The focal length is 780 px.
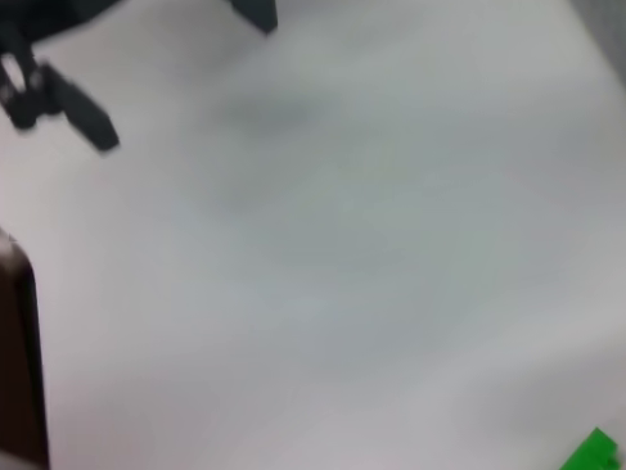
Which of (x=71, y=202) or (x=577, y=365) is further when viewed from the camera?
(x=71, y=202)

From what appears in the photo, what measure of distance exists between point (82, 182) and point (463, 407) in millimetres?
235

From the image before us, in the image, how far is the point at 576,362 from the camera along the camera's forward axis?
0.981ft

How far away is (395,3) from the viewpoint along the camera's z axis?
41.3cm

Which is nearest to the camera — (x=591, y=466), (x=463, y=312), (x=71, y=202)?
(x=591, y=466)

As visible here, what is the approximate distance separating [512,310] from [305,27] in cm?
19.9

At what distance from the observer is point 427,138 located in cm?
36.7

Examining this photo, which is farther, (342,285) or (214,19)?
(214,19)

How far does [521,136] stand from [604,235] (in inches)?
2.46

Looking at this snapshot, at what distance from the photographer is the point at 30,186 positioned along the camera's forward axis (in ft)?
1.418

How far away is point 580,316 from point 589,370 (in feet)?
0.072

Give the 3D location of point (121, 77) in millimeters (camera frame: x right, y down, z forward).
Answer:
(-108, -89, 448)

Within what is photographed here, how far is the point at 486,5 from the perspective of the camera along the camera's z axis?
1.292 ft

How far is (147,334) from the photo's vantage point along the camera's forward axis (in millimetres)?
365

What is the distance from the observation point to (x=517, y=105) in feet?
1.186

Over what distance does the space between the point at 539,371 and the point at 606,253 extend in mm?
57

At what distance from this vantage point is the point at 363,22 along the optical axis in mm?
413

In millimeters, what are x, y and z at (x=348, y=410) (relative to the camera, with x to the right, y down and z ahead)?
(15, 72, 319)

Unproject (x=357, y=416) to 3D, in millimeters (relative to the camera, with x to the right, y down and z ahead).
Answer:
(18, 74, 316)

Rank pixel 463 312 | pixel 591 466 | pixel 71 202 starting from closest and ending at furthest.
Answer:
pixel 591 466, pixel 463 312, pixel 71 202

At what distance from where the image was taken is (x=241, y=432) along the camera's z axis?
12.95 inches

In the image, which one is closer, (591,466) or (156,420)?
(591,466)

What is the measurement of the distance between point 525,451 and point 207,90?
9.78 inches
